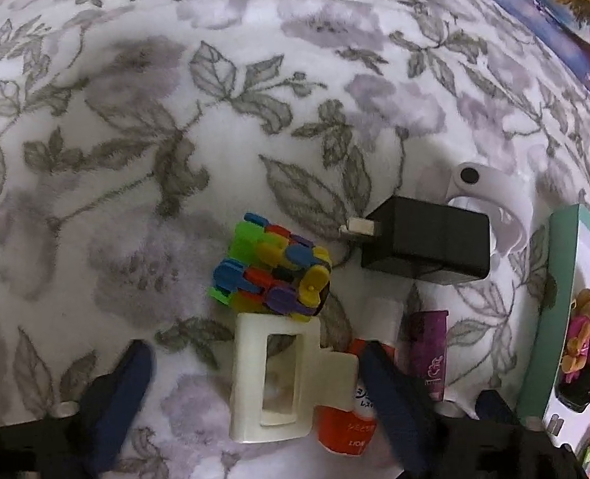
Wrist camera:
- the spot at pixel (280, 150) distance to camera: 16.1 centimetres
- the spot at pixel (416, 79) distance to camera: 19.3 centimetres
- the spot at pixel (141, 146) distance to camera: 14.8 centimetres
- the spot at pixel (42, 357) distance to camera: 11.6 centimetres
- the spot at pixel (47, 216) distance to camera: 13.1 centimetres
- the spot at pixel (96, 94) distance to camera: 14.9 centimetres
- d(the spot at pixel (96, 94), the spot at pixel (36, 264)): 10.3 centimetres
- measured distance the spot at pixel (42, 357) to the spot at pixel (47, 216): 7.3 centimetres
